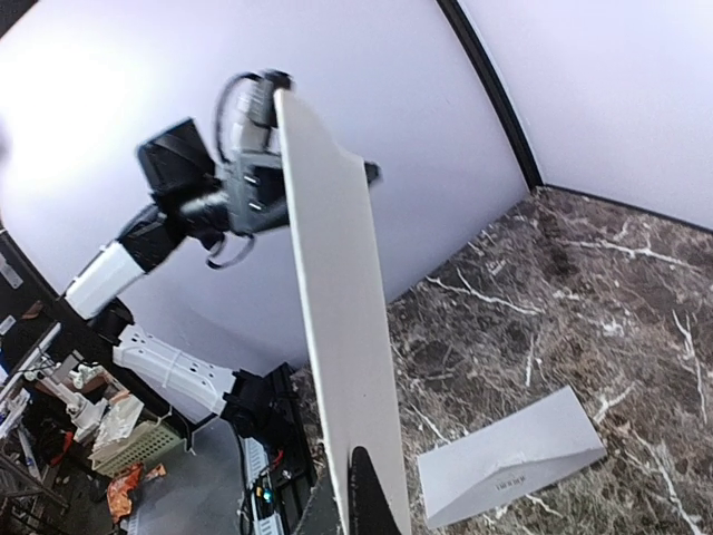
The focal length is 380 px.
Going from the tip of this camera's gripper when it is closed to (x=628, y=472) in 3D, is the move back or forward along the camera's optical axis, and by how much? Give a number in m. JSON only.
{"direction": "forward", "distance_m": 0.186}

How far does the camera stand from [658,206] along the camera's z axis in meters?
0.515

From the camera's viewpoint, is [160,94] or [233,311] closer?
[160,94]

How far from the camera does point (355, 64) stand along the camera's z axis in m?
0.655

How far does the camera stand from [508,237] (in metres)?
0.716

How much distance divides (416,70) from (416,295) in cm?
45.6

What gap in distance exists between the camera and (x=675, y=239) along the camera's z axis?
44.6cm

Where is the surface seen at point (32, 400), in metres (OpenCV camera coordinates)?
(-2.777, 1.176, 2.449)

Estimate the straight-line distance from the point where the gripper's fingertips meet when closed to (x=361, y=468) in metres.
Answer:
0.016

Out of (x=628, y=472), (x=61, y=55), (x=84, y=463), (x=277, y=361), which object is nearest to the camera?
(x=628, y=472)

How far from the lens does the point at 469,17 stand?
0.653 metres

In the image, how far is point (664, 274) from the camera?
1.379 ft

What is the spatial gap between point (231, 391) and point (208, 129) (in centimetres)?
44.8

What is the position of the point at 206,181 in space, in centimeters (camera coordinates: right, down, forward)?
(-13.8, -8.6, 35.6)

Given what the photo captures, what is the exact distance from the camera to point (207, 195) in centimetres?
35.1

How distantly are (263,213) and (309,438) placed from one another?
451 mm

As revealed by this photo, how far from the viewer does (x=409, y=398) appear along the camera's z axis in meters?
0.552

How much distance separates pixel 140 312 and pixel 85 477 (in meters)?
3.103

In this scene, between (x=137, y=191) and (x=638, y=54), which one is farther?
(x=137, y=191)

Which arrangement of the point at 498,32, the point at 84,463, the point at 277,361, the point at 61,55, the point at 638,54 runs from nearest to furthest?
the point at 638,54 < the point at 61,55 < the point at 498,32 < the point at 277,361 < the point at 84,463

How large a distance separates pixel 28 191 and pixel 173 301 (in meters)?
0.377

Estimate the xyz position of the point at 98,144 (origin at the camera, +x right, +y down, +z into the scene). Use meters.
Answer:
(-0.450, -0.224, 0.569)

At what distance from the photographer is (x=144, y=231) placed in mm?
371

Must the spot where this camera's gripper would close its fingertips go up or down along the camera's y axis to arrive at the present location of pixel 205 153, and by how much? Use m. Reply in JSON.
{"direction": "up", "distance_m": 0.166}

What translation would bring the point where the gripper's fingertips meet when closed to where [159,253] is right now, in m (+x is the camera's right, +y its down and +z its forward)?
(-0.204, -0.068, 0.291)

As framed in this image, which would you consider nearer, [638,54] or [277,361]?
[638,54]

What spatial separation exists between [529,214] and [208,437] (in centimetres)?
83.2
